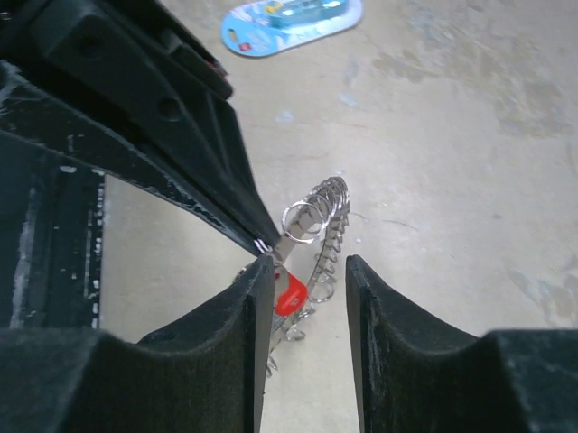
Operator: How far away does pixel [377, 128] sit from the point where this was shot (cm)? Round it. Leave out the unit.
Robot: 40
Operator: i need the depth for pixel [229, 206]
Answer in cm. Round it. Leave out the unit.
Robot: 17
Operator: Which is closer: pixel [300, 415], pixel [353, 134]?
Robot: pixel [300, 415]
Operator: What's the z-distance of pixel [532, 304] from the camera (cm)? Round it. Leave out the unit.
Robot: 33
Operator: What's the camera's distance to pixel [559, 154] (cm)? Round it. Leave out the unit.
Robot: 39
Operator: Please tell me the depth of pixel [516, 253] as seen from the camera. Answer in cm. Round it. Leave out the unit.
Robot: 35
